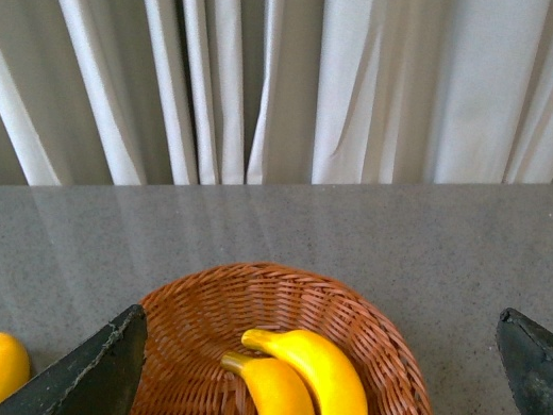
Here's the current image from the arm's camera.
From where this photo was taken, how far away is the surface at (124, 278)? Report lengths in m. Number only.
0.48
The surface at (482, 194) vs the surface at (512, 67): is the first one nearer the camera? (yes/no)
No.
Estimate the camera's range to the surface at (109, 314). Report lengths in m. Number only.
0.43
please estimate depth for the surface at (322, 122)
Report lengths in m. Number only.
0.59
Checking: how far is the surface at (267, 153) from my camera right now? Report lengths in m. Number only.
0.63
